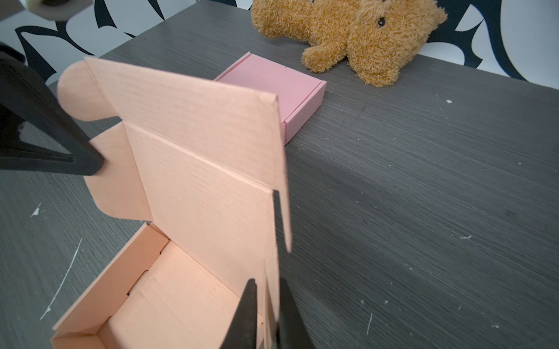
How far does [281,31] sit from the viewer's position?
394 mm

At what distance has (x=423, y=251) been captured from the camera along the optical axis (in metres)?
0.203

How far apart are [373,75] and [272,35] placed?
0.697 feet

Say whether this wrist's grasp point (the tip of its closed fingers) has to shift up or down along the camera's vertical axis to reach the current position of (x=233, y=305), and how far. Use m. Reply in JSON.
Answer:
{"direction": "down", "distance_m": 0.069}

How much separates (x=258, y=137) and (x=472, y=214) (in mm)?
277

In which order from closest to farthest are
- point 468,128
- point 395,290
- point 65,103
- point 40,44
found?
1. point 65,103
2. point 395,290
3. point 468,128
4. point 40,44

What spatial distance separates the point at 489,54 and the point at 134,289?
643 millimetres

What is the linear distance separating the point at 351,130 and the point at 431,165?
0.108m

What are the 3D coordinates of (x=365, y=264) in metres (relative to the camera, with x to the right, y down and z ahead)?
(0.102, 0.085, 0.201)

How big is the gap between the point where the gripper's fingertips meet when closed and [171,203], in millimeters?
102

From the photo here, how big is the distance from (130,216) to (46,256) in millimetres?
162

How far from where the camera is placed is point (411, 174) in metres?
0.249

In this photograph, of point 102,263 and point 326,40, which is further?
point 326,40

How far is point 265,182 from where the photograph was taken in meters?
0.090

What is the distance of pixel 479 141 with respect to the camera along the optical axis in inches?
10.42

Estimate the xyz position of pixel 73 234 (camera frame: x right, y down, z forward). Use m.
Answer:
(-0.247, 0.070, 0.250)

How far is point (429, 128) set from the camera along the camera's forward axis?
283 mm

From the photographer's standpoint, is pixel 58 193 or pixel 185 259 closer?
pixel 185 259

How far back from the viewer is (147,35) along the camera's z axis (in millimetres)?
530

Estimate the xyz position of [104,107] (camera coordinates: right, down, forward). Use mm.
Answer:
(-114, -46, 137)

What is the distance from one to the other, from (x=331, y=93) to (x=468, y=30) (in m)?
0.273

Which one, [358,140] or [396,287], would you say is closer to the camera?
[396,287]

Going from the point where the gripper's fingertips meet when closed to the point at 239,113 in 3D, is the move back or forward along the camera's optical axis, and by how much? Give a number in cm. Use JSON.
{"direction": "back", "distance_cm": 2.0}

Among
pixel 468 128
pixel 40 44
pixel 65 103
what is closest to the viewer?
pixel 65 103

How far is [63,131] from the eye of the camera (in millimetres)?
138

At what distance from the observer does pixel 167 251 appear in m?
0.225

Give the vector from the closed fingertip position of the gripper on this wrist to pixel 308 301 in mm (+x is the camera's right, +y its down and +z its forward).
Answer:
(42, 63, 95)
